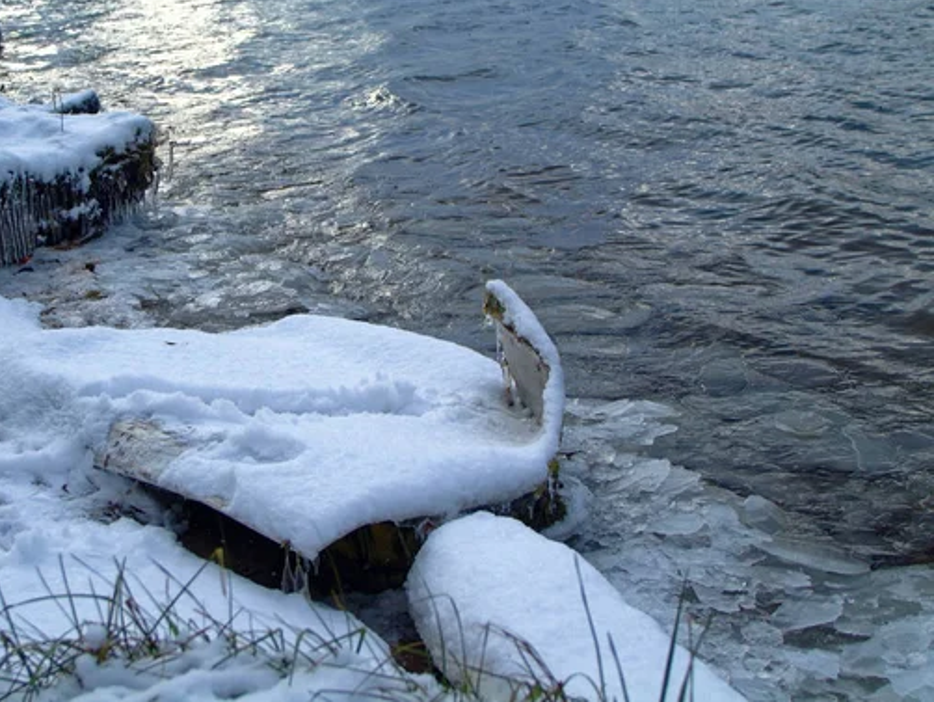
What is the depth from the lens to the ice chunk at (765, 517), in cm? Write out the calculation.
Opposite edges: (741, 503), (784, 526)
Real size across the view ≈ 20.9 cm
Apparent size = sqrt((784 - 741)^2 + (526 - 503)^2) = 49 px
Focal length ≈ 1040 px
Depth = focal length * real size / apparent size = 1040 * 20.9 / 49 = 443.6 cm
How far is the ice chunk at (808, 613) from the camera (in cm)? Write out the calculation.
Opposite edges: (772, 615), (843, 610)
Real size across the view ≈ 26.1 cm
Apparent size = sqrt((843 - 772)^2 + (615 - 610)^2) = 71 px
Depth = focal length * real size / apparent size = 1040 * 26.1 / 71 = 382.3 cm
